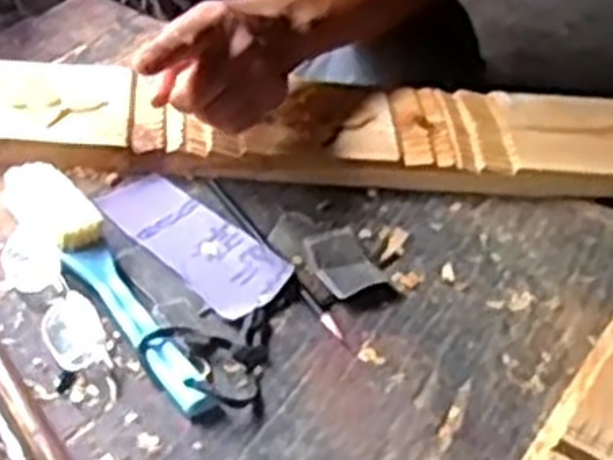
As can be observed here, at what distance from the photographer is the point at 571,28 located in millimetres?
1996

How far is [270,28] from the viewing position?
2.418ft

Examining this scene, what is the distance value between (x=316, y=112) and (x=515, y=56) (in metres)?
1.194

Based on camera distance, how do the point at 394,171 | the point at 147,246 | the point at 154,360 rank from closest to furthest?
the point at 154,360 < the point at 147,246 < the point at 394,171

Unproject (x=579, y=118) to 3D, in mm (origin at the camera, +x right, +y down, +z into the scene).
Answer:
(208, -85, 854)

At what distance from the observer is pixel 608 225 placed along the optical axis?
0.811 m

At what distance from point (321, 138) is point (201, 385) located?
0.258m

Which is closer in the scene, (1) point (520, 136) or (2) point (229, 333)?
(2) point (229, 333)

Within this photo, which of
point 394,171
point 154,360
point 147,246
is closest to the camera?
point 154,360

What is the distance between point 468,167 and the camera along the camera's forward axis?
0.804m

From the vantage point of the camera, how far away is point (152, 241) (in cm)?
71.7

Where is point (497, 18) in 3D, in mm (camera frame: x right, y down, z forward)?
(349, -388, 2031)

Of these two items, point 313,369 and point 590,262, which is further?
point 590,262

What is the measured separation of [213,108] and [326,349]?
0.180 m

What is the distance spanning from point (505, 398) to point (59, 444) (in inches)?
10.69

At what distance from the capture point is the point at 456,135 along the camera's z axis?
821 mm

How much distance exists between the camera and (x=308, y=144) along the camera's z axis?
2.602 feet

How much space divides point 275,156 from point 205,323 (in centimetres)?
16.0

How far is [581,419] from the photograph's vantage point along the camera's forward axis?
61.6 cm

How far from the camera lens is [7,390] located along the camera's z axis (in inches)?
23.61

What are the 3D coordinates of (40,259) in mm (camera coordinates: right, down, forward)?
(-176, 19, 695)

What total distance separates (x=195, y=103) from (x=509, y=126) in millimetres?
259
